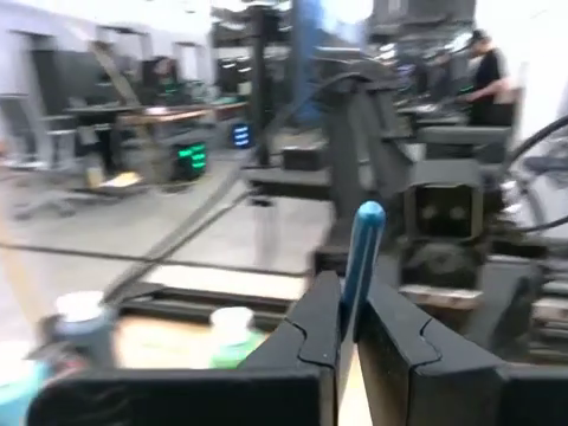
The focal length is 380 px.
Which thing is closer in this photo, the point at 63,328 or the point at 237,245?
the point at 63,328

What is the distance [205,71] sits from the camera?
5168 mm

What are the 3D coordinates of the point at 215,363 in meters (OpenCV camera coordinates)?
(-0.057, 0.127, 0.323)

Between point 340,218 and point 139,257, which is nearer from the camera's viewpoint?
point 340,218

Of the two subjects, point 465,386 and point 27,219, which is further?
point 27,219

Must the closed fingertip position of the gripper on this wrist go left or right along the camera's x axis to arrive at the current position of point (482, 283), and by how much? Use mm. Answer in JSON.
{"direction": "right", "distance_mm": 107}

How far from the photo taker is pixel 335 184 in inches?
20.16

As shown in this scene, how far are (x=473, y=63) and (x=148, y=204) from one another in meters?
3.50

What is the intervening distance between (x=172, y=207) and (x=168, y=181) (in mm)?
963

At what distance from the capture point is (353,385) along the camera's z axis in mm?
476

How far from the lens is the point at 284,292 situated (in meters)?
0.68

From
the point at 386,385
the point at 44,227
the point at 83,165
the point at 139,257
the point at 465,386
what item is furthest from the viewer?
the point at 83,165

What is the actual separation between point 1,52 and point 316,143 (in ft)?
15.73

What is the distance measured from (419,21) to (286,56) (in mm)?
3897

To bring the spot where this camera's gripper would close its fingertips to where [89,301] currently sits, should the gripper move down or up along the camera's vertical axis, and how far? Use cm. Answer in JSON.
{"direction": "down", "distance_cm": 6.7}

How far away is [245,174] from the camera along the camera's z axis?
1024mm

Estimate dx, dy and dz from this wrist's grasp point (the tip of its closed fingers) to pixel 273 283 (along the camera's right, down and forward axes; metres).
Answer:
(-0.034, 0.110, 0.602)

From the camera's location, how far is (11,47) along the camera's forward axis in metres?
4.33

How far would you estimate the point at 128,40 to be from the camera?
4796mm

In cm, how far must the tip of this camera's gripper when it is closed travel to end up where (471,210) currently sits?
16.3

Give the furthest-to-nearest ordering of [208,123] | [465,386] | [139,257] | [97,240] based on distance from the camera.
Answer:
[208,123]
[97,240]
[139,257]
[465,386]

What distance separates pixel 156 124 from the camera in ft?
15.48

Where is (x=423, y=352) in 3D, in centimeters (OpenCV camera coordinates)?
(2.3, 2.3, 6.1)

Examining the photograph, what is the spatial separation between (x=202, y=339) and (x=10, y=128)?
4.47 m

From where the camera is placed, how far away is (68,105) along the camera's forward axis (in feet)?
13.64

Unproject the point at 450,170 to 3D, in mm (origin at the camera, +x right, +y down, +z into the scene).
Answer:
(109, -28, 246)

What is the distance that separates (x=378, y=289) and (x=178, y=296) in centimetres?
62.4
